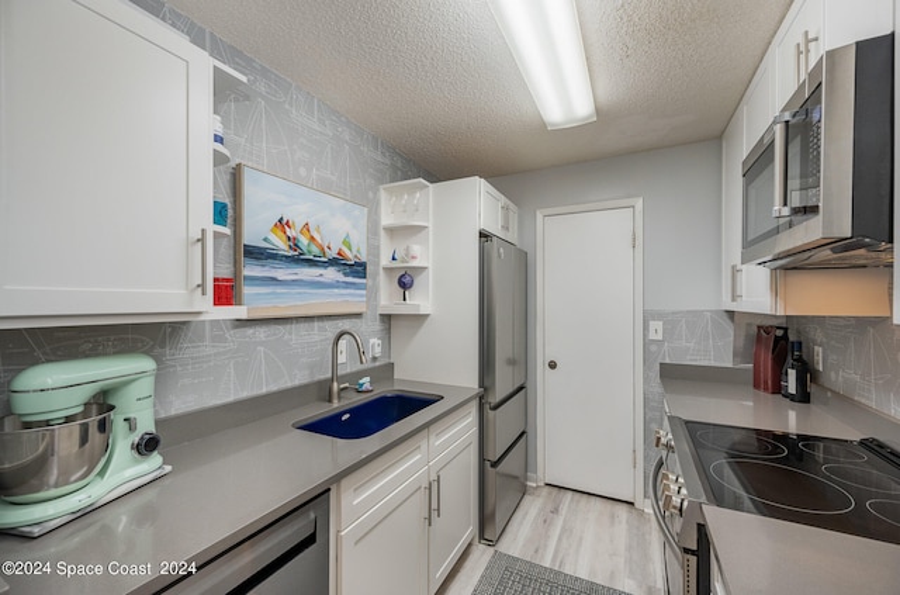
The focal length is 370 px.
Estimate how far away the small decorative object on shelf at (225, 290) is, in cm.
125.0
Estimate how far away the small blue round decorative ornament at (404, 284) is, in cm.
225.6
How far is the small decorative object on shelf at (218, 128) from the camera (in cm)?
121.5
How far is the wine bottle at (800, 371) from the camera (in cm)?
170.2
